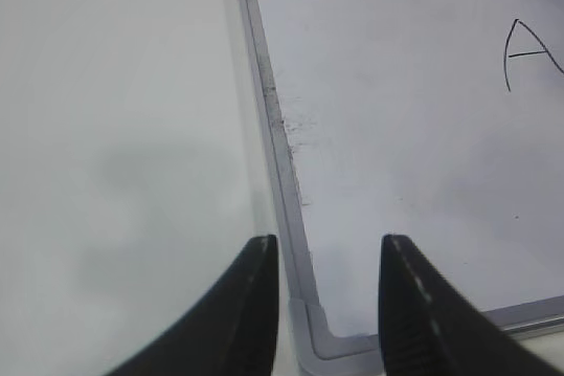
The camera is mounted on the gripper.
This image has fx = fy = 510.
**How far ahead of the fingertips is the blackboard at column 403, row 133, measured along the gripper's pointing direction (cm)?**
Looks like 26.4 centimeters.

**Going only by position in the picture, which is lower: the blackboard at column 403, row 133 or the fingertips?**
In the picture, the fingertips appear lower than the blackboard at column 403, row 133.

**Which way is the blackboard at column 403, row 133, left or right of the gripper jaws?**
Right, I think.

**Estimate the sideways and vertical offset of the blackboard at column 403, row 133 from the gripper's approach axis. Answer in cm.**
Move 6.0 centimeters right and 6.5 centimeters down.

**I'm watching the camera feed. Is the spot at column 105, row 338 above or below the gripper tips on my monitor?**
In the picture, the spot at column 105, row 338 is below the gripper tips.

